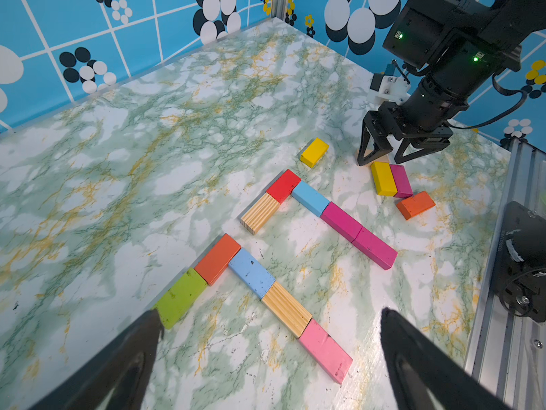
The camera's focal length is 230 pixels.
- Could you estimate how much farther the spot at (483, 176) is from the camera than the spot at (461, 254)?
[1] 11.2 inches
[2] 6.6 inches
[3] 19.2 inches
[4] 3.8 inches
- 4
- Estimate the true distance between the spot at (426, 162) and the spot at (136, 77).
[1] 47.0 inches
[2] 24.7 inches
- 2
- i need the depth for the spot at (136, 77)
[1] 31.3 inches
[2] 18.3 inches
- 2
- The spot at (531, 103) vs the spot at (123, 178), which is nearer the lens?
[1] the spot at (123, 178)
[2] the spot at (531, 103)
- 1
- In terms of distance to the camera, which is greater: the spot at (347, 320) or the spot at (426, 162)?
[1] the spot at (347, 320)
[2] the spot at (426, 162)
- 2
